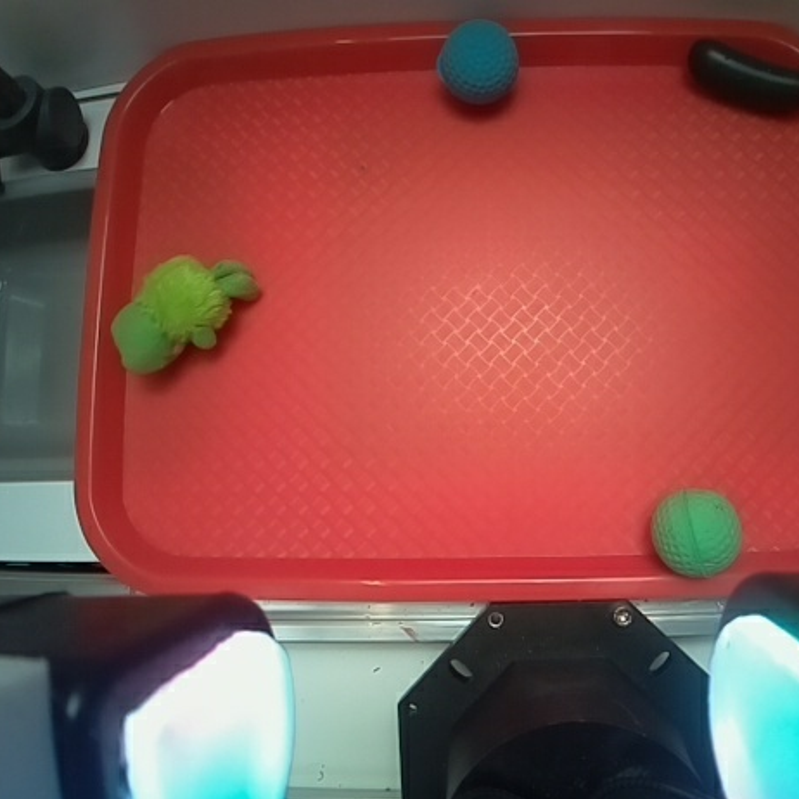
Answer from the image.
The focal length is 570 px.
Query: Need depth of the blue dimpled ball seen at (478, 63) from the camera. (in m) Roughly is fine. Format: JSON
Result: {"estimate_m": 0.29}
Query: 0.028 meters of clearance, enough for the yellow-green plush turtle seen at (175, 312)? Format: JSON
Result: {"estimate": false}
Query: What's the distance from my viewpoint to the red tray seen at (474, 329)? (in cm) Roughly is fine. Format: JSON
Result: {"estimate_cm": 30}
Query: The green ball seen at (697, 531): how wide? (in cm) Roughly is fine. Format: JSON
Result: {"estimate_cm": 4}
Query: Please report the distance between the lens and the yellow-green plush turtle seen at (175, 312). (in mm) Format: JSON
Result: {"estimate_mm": 284}
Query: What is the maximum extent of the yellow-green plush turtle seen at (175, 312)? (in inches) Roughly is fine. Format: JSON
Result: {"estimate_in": 3}
